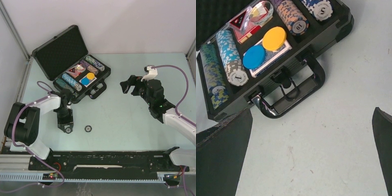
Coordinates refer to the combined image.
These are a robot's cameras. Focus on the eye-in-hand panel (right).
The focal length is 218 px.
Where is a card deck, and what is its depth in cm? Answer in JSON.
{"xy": [272, 59], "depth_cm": 39.5}
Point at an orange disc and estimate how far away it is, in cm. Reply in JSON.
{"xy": [274, 39], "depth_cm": 40.4}
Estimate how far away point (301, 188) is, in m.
0.337
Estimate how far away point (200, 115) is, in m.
0.512
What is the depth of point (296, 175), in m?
0.349
